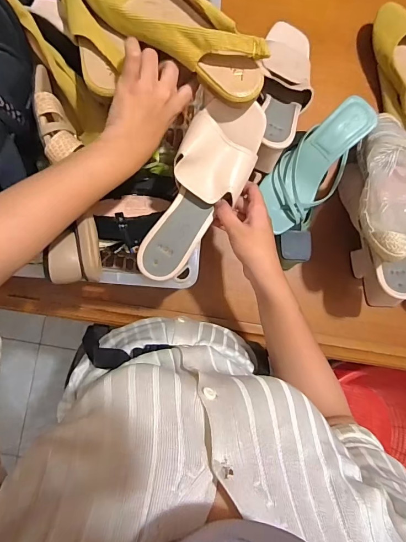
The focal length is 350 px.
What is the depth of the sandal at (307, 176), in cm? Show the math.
Opposite edges: (362, 98), (281, 261)
Real span ≈ 28.1 cm
Span in pixels = √((362 - 281)² + (261 - 98)²) = 182 px
Depth = focal length × real span / span in pixels = 350 × 28.1 / 182 = 54.0 cm
